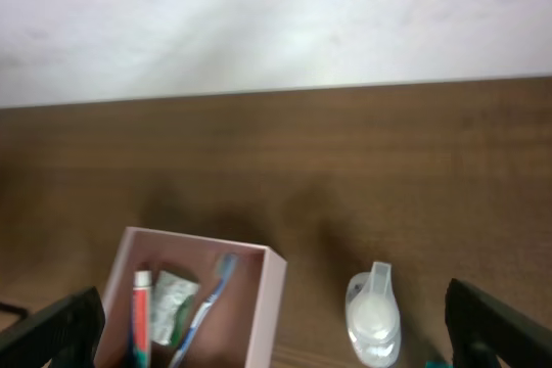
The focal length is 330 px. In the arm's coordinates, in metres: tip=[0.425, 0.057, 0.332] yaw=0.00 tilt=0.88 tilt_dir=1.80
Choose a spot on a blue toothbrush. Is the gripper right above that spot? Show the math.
Blue toothbrush: pixel (228, 261)
Where the gripper would land: (336, 326)
Error right in the image ≈ -0.140 m
Error up in the image ≈ 0.082 m
Image right, in the arm's axes = (cos(yaw), sin(yaw)) = (cos(0.00), sin(0.00)) = (1.000, 0.000)
Image up, in the arm's axes = (-sin(yaw), cos(yaw)) = (0.000, 1.000)
Move = error right × image right + error up × image up = -0.140 × (1.000, 0.000) + 0.082 × (0.000, 1.000) = (-0.140, 0.082) m
Goal = tip + move = (0.425, 0.057) + (-0.140, 0.082) = (0.285, 0.139) m
Distance to move = √((-0.140)² + 0.082²) = 0.162 m
Lined up (within 0.02 m)? 0.162 ≥ 0.02, so no
